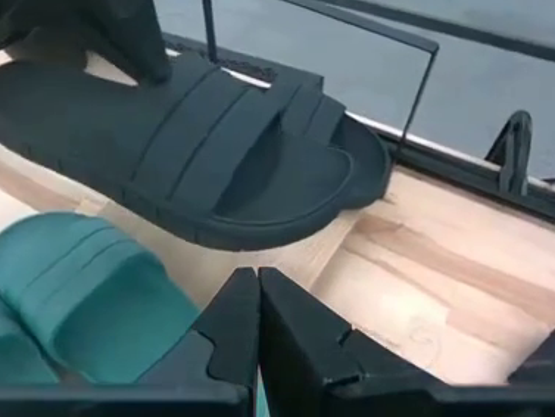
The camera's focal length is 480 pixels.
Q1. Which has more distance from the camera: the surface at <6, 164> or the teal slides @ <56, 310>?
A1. surface at <6, 164>

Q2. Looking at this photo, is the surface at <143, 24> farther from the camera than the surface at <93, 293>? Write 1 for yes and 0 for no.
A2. 0

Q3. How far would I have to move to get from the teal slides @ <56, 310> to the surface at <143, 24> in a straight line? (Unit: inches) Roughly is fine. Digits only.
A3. 8

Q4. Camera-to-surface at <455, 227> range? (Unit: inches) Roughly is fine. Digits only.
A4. 19

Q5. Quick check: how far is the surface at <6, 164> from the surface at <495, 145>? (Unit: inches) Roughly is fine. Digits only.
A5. 21

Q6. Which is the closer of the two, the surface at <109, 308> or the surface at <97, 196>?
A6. surface at <109, 308>

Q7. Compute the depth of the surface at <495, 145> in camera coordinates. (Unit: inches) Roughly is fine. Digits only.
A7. 21

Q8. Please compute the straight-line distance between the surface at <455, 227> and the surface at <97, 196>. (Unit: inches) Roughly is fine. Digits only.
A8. 14

